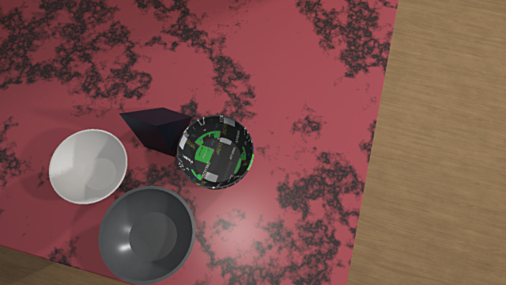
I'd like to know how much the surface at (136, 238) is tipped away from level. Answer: 0°
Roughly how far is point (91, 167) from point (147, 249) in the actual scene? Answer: 15.2 centimetres
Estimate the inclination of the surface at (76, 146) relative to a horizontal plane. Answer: 60°
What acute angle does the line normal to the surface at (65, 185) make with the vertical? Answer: 59°
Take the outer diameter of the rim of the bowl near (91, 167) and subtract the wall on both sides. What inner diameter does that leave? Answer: 10.3 centimetres
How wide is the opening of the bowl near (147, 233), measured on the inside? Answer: 12.0 centimetres
